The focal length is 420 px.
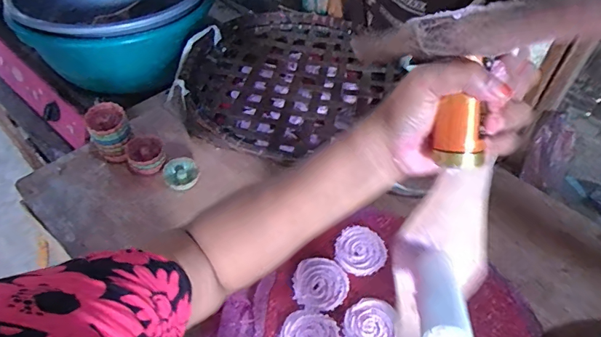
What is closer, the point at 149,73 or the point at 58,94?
the point at 149,73

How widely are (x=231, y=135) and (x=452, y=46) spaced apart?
1.594 ft

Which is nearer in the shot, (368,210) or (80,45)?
(368,210)

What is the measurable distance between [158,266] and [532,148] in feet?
2.543

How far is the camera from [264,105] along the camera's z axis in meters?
0.822

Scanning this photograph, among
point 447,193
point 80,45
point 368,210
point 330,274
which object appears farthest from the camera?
point 80,45

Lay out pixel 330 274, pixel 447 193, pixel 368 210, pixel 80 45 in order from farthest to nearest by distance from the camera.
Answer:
pixel 80 45 → pixel 368 210 → pixel 330 274 → pixel 447 193

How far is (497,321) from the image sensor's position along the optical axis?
57.7 cm

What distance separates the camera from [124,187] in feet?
2.394

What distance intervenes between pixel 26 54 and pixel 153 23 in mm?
531

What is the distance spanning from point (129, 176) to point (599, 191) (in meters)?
0.914

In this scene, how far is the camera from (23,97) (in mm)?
1129

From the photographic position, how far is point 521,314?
1.921 feet

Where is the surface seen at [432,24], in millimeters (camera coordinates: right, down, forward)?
(81, -89, 261)

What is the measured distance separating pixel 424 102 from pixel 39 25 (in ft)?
2.602

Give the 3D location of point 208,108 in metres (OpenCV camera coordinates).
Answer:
(-0.164, -0.107, 0.757)

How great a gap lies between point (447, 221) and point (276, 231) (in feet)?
0.480

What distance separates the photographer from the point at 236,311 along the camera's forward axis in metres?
0.588

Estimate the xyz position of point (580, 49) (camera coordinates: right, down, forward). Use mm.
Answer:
(463, -197, 701)

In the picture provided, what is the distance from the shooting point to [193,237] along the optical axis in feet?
1.317

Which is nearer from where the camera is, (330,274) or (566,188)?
(330,274)

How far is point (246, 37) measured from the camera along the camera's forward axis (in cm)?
96.8

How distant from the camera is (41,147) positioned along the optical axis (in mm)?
1142
